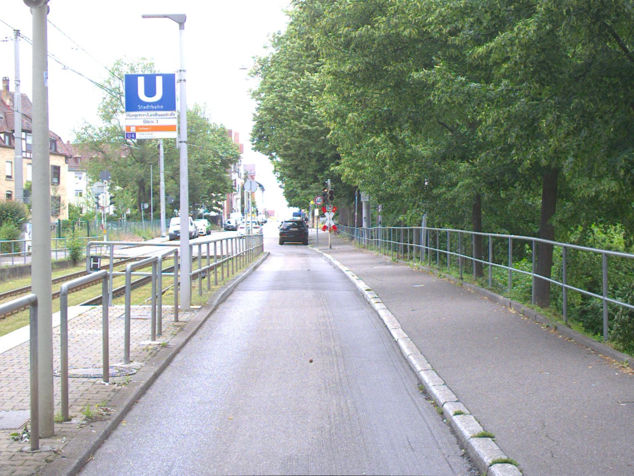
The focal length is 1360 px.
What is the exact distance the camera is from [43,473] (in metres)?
7.72

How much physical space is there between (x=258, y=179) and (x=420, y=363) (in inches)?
2064

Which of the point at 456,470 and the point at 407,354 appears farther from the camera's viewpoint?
the point at 407,354

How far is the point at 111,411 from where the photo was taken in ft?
32.4

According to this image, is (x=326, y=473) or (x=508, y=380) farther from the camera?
(x=508, y=380)

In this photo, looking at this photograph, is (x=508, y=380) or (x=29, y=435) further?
(x=508, y=380)

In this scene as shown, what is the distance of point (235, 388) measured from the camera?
38.2 ft

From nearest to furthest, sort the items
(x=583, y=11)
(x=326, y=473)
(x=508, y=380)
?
(x=326, y=473) < (x=508, y=380) < (x=583, y=11)

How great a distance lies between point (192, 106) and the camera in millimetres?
18841

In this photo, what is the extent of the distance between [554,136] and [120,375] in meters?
5.13

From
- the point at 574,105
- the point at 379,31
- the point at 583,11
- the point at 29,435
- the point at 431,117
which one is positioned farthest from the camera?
the point at 431,117

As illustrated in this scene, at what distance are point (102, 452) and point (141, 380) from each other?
3.28 meters

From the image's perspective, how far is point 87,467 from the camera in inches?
317

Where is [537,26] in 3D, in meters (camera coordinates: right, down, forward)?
(2.33, -2.22, 14.38)

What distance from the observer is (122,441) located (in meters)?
9.07

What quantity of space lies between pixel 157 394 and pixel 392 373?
8.75ft

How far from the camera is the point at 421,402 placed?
11103mm

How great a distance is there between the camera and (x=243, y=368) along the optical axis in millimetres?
13056

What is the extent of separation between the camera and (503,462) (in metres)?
8.14

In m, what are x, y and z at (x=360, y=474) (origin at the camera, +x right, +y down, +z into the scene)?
(0.26, 1.40, 8.11)

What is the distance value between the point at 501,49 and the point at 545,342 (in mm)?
3148

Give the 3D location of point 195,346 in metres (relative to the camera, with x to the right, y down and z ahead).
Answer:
(-1.32, 1.17, 14.74)

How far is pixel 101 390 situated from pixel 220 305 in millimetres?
8894
